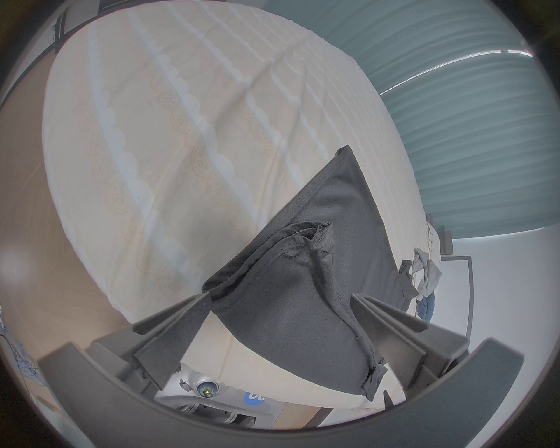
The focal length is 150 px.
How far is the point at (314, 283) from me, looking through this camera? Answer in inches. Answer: 6.5 inches
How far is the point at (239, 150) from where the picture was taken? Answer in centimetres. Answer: 13.5 centimetres
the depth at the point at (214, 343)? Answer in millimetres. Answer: 101 millimetres
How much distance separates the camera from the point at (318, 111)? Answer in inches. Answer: 8.6 inches
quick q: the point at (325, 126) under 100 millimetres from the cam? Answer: no
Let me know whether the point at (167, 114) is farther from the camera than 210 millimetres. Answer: no
